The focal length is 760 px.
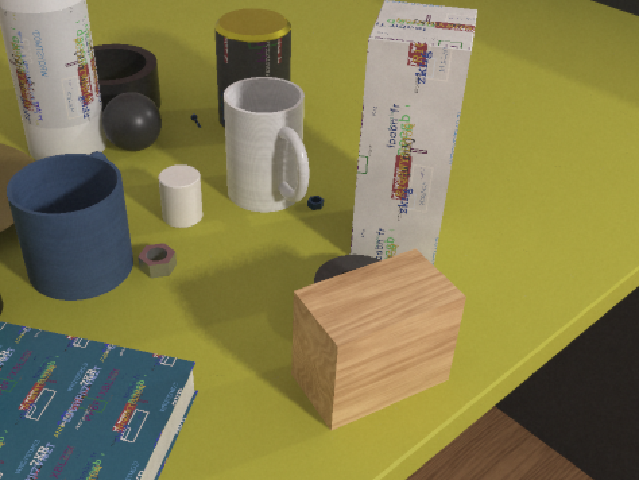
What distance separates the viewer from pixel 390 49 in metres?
0.51

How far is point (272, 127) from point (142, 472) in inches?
11.97

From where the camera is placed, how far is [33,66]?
0.66 meters

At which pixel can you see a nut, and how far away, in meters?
(157, 260), 0.593 meters

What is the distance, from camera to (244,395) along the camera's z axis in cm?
50.8

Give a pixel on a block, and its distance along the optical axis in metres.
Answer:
(374, 336), 0.453 metres

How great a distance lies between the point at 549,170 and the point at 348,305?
1.184 ft

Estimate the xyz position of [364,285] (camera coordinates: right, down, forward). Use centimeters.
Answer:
(2.9, 2.9, 48.4)

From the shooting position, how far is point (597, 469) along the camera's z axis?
4.864 ft

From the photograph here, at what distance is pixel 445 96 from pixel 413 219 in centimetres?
10.7

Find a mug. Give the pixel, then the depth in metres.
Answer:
(264, 143), 0.629 metres

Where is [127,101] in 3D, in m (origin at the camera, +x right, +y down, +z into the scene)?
(-0.181, -0.130, 0.708)

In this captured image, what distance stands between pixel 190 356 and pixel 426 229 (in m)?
0.21

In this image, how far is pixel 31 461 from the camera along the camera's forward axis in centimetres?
42.6

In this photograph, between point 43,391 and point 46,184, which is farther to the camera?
point 46,184

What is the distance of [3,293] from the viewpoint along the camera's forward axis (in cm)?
57.6

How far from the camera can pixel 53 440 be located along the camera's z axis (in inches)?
17.25

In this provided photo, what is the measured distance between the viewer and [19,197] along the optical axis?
56.8 centimetres
